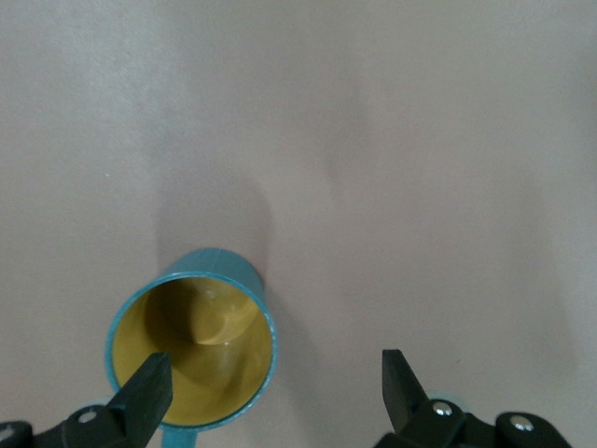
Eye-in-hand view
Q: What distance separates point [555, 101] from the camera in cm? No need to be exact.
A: ~30 cm.
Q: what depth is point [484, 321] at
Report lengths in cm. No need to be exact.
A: ~31 cm.
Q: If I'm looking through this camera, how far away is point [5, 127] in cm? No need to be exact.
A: ~24 cm.
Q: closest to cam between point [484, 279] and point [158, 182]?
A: Point [158, 182].
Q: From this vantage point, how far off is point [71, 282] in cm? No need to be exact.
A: ~25 cm.
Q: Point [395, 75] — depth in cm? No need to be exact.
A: ~28 cm.
